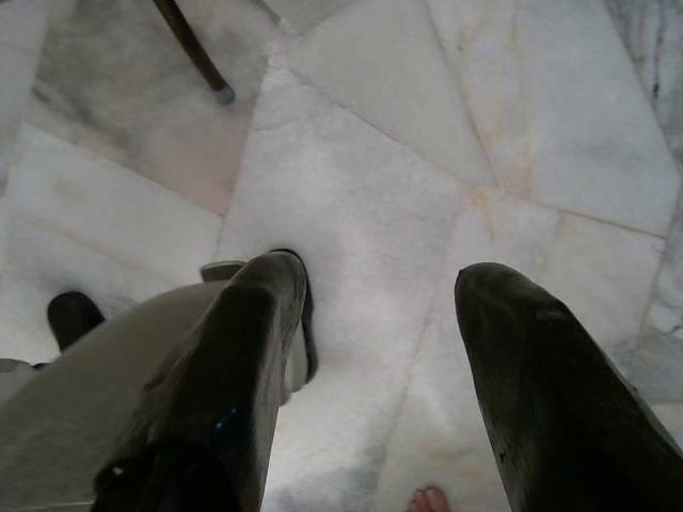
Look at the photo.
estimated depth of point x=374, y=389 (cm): 64.2
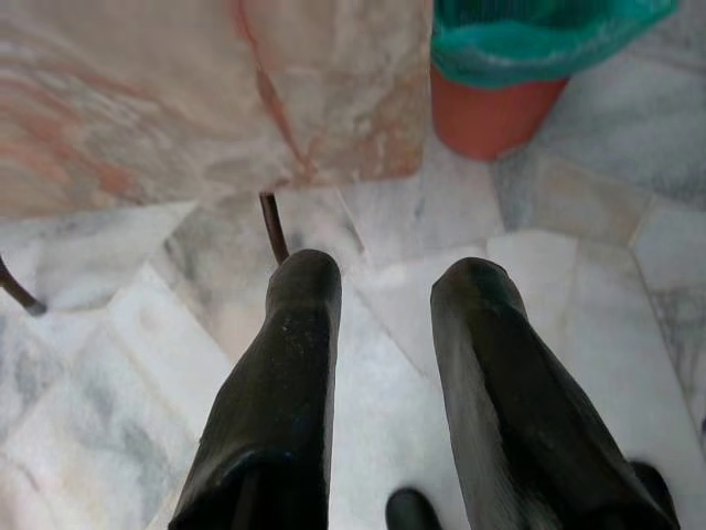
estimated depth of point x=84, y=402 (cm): 73.1
